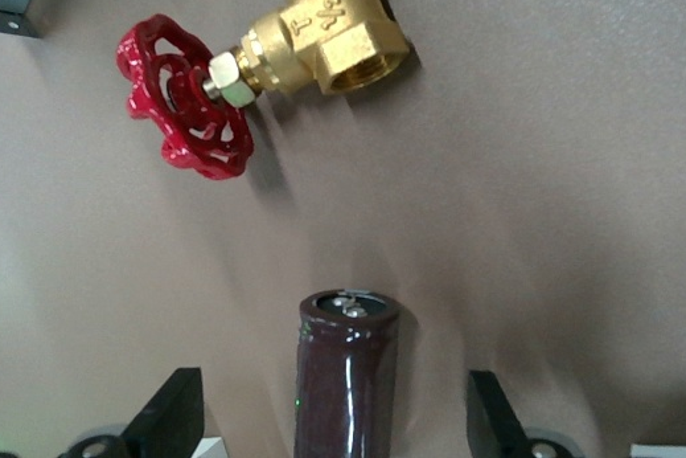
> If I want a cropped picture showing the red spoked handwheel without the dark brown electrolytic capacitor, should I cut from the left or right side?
right
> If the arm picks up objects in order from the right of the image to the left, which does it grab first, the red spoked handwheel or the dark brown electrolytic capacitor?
the dark brown electrolytic capacitor
